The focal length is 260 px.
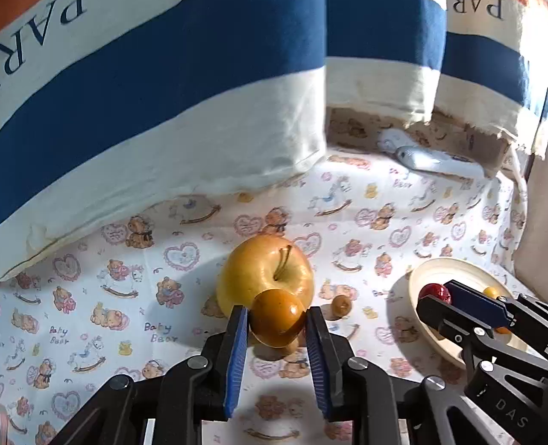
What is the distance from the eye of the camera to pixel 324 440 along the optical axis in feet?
0.48

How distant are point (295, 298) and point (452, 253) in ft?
1.18

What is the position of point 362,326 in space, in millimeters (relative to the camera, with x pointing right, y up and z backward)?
(94, -108, -251)

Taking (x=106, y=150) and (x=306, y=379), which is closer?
(x=106, y=150)

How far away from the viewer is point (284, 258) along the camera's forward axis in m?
0.22

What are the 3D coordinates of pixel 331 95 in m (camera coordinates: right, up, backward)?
(0.044, 0.099, -0.184)

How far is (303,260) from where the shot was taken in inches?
9.04

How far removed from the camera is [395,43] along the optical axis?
14.3cm

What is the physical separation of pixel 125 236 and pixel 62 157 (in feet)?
0.38

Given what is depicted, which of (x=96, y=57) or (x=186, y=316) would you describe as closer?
(x=96, y=57)

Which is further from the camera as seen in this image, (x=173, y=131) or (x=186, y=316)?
(x=186, y=316)

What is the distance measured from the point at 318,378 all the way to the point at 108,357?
0.23 metres

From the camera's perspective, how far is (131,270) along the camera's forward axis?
0.23 meters

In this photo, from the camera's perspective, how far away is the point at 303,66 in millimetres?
97

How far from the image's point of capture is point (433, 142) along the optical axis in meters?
0.37

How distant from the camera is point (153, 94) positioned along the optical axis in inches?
4.63

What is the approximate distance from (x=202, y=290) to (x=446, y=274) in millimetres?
325

